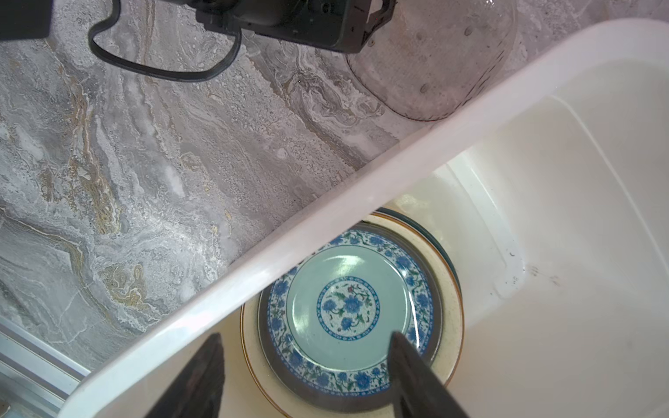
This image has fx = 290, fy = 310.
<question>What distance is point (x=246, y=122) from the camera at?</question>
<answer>28.2 cm</answer>
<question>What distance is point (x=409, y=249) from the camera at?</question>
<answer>24.7 cm</answer>
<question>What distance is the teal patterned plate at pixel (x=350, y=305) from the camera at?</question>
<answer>26.5 cm</answer>
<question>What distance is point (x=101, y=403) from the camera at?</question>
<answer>13.0 cm</answer>
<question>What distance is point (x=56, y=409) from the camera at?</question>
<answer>32.2 cm</answer>
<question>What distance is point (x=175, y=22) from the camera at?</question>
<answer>25.8 cm</answer>
